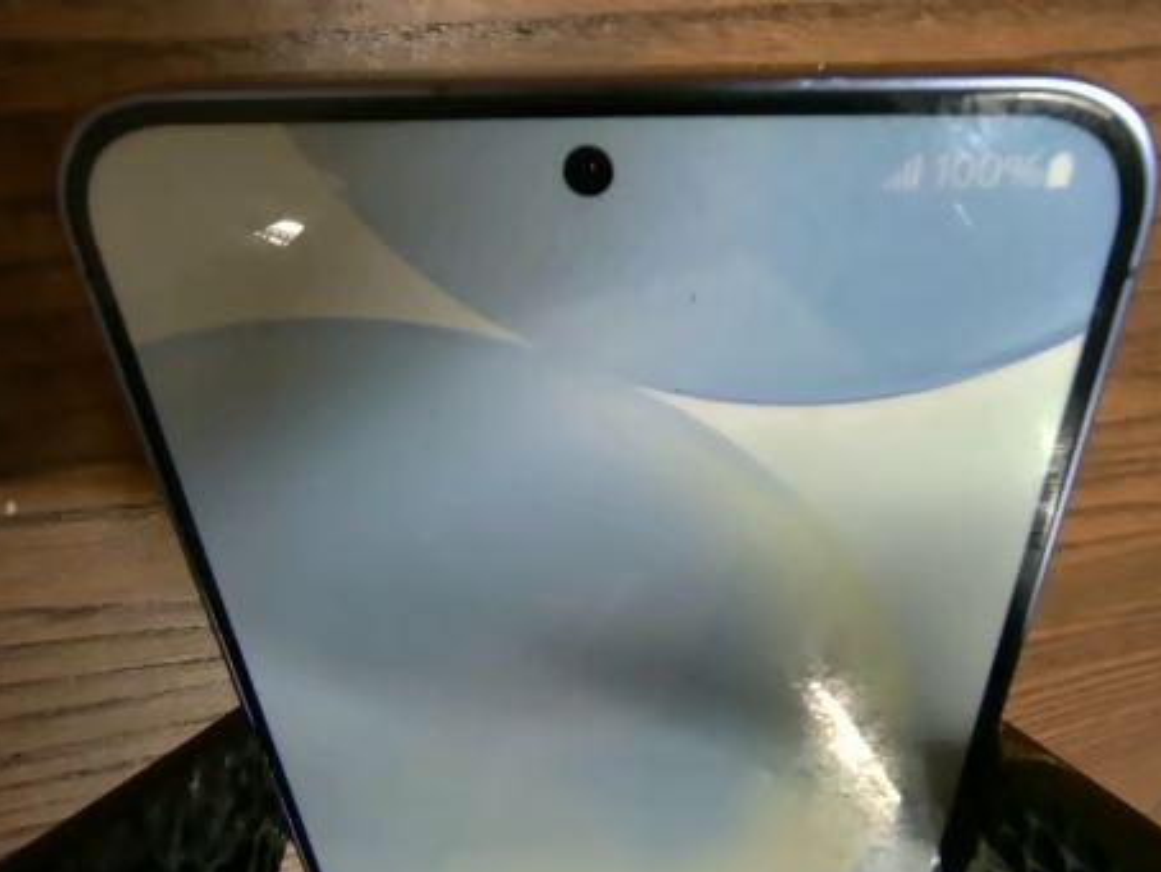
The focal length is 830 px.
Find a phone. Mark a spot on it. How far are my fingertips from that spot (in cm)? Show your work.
Where the fingertips would meet: pixel (627, 757), depth ≈ 9.5 cm
Phone: pixel (615, 366), depth ≈ 6.9 cm
Ahead = object depth - fingertip depth = 6.9 - 9.5 = -2.6 cm
Right of the fingertips ≈ -0.1 cm
Down from the fingertips ≈ -4.2 cm
Total distance = sqrt(ahead^2 + right^2 + down^2) = sqrt((-2.6)^2 + (-0.1)^2 + (-4.2)^2) = 4.9 cm
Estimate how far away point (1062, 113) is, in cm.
6.2
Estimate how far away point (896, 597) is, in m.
0.080
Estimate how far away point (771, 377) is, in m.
0.070
